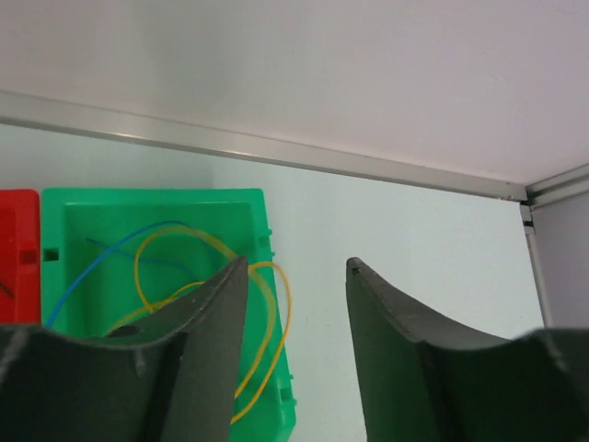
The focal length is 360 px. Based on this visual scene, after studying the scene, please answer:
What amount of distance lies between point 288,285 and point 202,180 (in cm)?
11.5

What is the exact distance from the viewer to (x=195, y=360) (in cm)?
7.5

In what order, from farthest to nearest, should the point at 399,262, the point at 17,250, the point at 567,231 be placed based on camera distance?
1. the point at 567,231
2. the point at 399,262
3. the point at 17,250

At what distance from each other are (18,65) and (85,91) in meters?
0.041

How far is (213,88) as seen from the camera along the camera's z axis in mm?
278

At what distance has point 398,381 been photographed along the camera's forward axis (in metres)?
0.071

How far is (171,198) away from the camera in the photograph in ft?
0.688

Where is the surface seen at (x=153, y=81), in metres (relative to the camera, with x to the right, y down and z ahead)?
(-0.109, -0.106, 0.267)

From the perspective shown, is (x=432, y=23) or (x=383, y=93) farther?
(x=383, y=93)

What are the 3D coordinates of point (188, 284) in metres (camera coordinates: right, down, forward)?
(-0.083, 0.046, 0.270)

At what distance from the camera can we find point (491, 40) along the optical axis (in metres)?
0.237

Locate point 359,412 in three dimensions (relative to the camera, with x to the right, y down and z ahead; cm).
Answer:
(5.1, 16.0, 30.1)

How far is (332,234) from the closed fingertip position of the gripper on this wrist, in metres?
0.192

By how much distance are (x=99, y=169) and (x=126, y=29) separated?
107 millimetres

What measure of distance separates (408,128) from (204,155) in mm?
191

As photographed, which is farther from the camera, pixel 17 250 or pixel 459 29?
pixel 459 29

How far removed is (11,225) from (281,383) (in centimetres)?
16.6

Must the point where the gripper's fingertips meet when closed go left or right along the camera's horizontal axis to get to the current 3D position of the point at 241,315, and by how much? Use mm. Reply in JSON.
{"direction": "left", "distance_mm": 19}

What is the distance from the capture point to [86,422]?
0.143 ft

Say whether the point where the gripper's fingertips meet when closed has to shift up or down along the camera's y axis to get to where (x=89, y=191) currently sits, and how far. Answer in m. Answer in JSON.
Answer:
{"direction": "up", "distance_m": 0.034}

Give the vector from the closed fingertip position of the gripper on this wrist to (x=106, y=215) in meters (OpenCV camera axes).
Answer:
(-0.108, -0.021, 0.054)

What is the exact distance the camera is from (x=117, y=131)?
0.976ft

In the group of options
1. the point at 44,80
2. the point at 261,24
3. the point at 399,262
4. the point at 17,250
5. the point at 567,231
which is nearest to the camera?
the point at 17,250

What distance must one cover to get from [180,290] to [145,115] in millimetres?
155

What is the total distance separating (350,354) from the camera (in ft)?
1.023

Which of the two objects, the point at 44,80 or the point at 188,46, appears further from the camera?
the point at 44,80

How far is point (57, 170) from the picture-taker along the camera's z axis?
0.263 m
